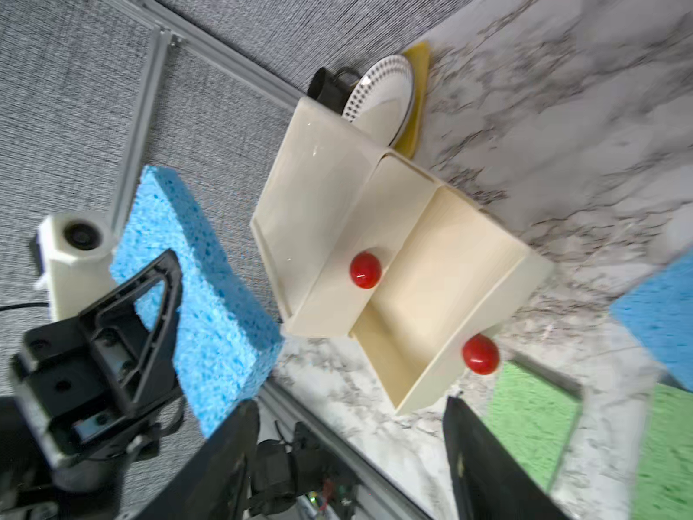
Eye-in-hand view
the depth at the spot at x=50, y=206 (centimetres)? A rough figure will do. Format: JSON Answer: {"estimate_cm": 56}
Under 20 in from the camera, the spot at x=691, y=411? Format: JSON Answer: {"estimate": true}
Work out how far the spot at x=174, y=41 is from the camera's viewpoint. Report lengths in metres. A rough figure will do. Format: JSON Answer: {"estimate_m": 0.66}
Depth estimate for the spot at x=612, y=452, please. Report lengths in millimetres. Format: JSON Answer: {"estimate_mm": 257}
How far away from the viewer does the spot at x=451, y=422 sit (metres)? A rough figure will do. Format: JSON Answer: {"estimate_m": 0.09}
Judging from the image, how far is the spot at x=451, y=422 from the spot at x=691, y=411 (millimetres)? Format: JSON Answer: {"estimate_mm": 265}
